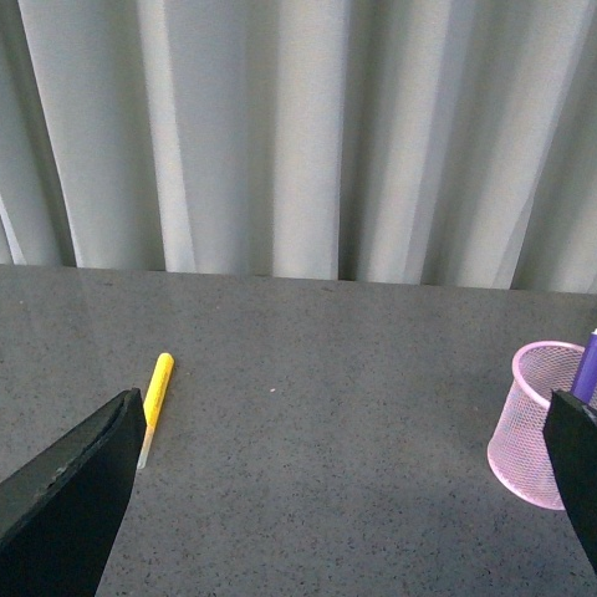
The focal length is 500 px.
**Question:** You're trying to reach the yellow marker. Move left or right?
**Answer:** left

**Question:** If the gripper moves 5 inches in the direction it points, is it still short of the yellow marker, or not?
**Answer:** yes

